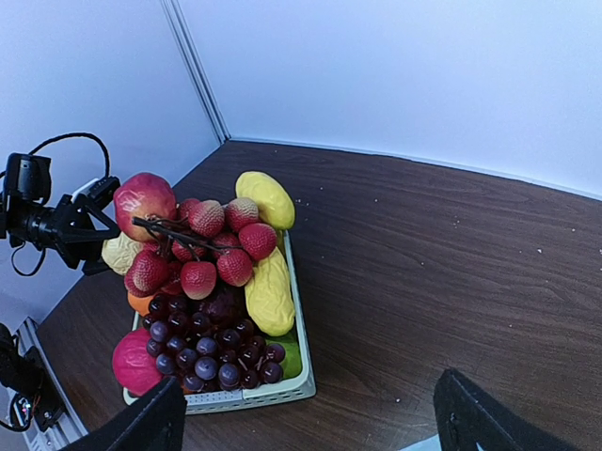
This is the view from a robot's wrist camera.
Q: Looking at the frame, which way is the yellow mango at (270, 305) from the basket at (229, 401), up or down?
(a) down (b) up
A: (b)
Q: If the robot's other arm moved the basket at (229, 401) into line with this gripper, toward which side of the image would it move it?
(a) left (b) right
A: (b)
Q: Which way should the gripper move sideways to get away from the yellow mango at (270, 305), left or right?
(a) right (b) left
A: (a)
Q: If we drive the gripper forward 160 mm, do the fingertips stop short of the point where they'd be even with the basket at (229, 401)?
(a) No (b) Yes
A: (a)
